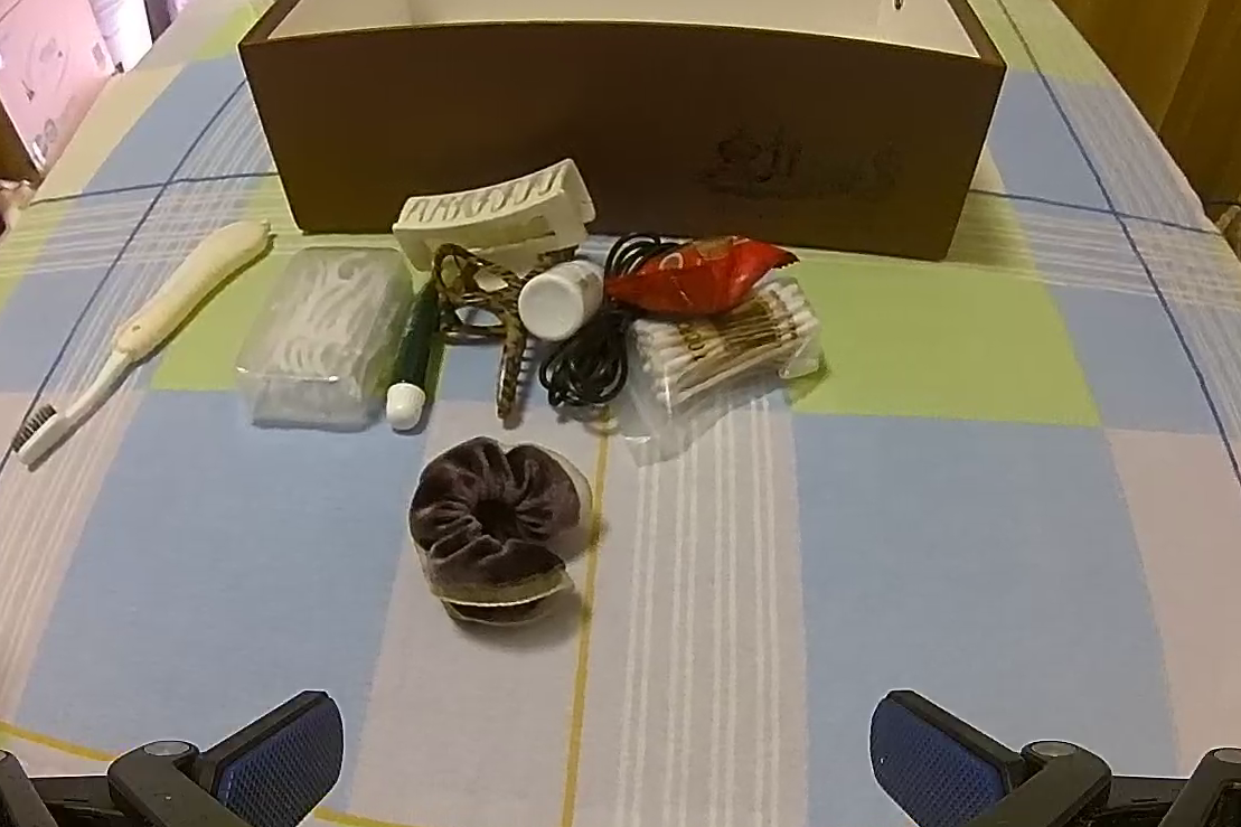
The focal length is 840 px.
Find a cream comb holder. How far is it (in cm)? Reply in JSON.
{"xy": [496, 216], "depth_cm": 33.5}
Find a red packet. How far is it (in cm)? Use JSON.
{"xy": [697, 278], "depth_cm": 31.4}
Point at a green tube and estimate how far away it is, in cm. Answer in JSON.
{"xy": [414, 362], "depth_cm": 34.0}
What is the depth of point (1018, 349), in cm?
35.0
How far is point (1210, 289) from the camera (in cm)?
37.3
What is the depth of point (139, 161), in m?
0.470
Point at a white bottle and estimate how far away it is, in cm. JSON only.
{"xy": [563, 297], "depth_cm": 32.2}
